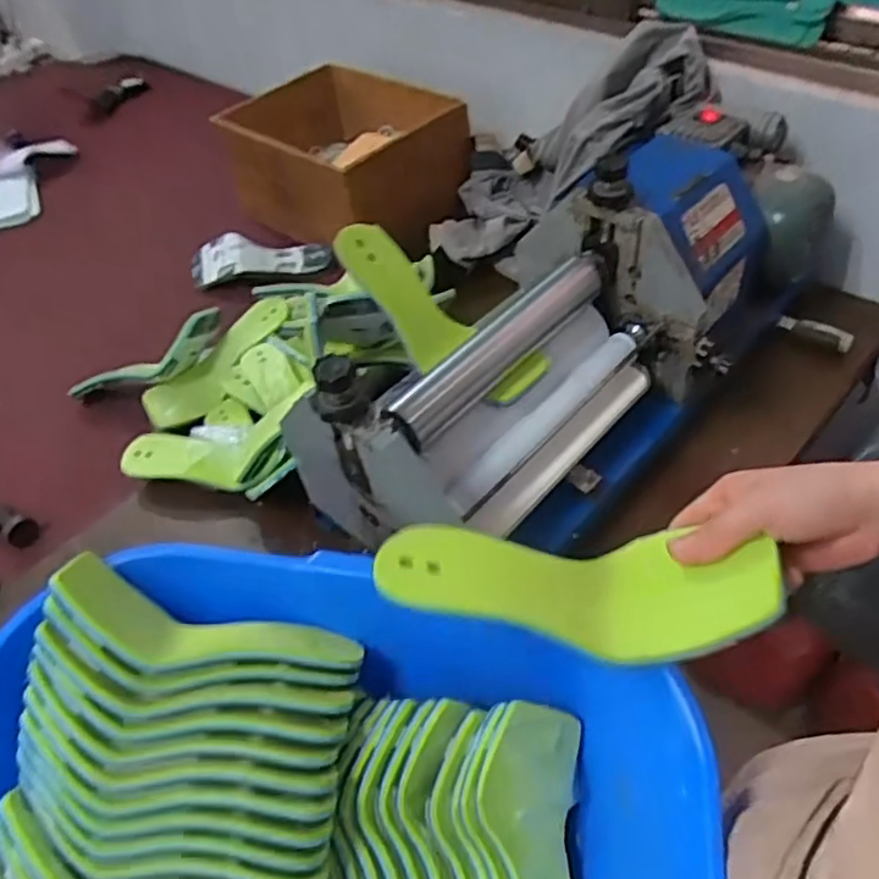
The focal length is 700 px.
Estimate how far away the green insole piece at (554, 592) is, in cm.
39.8
